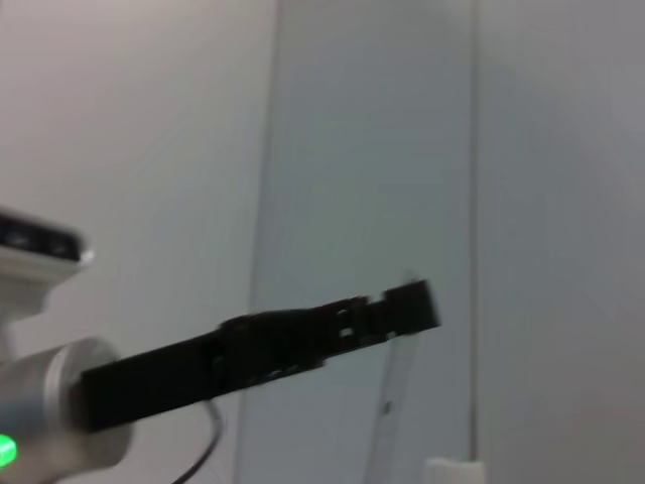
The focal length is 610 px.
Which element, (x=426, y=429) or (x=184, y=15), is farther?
(x=184, y=15)

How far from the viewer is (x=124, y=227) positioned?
0.787 metres

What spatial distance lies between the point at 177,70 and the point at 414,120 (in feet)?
1.173

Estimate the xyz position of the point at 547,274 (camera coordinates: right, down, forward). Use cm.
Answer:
(20.1, 2.9, 56.4)

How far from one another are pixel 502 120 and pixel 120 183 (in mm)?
476

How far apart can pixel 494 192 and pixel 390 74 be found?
238 millimetres

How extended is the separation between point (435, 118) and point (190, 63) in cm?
38.5

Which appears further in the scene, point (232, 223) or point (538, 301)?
point (232, 223)

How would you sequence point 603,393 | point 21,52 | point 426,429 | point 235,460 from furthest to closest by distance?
point 235,460 > point 21,52 > point 426,429 > point 603,393

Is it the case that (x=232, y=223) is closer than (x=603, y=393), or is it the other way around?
(x=603, y=393)

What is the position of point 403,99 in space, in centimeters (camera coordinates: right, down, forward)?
(9.1, -17.6, 74.7)

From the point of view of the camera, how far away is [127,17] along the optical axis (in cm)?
82.0

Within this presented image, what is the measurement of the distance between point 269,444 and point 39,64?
557mm

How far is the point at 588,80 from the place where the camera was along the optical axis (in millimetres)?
571

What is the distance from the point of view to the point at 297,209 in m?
0.864

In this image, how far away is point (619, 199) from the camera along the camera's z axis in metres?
0.528

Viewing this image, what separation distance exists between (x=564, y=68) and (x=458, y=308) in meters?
0.256

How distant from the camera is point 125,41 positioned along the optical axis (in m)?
0.814

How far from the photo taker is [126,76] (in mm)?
810

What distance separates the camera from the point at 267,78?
976 mm

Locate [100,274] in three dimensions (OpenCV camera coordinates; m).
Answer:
(-0.284, 0.039, 0.761)

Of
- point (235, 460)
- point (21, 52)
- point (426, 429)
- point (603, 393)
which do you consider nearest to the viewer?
point (603, 393)

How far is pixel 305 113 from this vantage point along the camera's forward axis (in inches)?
35.15
